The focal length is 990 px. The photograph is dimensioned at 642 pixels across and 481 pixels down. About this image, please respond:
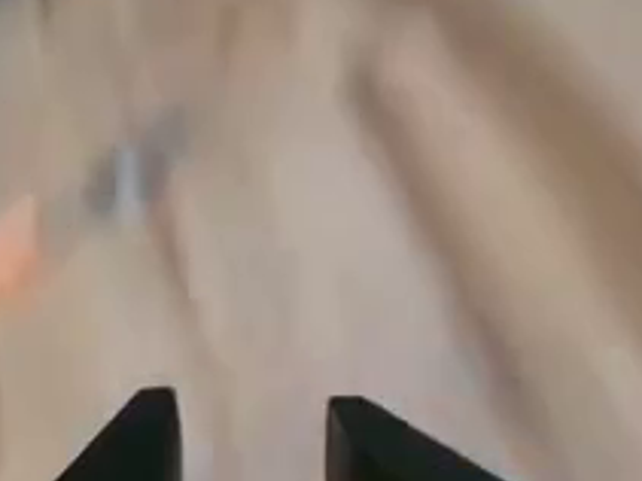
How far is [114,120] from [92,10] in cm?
9.5

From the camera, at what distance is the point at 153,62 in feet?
1.623

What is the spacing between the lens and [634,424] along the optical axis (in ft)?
1.039

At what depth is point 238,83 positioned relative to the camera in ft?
1.528

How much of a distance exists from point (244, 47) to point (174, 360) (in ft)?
0.565

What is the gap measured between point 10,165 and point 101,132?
0.051 metres

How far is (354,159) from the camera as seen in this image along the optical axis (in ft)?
1.362

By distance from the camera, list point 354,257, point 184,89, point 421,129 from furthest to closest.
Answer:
1. point 184,89
2. point 421,129
3. point 354,257

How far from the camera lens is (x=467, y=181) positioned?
39.2 centimetres

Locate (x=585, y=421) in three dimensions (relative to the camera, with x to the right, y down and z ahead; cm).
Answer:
(8.1, 5.7, 32.1)

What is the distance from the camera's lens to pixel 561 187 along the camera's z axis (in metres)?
0.376

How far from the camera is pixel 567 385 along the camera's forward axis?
33.1cm

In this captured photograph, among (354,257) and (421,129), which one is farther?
(421,129)

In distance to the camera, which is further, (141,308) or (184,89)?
(184,89)

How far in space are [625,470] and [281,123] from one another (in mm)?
210

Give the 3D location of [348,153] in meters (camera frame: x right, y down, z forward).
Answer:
(0.010, -0.036, 0.418)

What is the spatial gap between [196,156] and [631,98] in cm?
18.1

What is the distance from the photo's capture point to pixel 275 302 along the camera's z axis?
38.3 cm

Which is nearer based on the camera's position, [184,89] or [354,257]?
[354,257]

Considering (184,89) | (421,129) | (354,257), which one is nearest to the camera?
(354,257)

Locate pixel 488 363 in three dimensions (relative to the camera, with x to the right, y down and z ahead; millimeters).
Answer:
(55, 42, 343)

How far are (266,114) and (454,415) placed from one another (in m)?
0.175

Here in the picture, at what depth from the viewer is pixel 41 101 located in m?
0.505
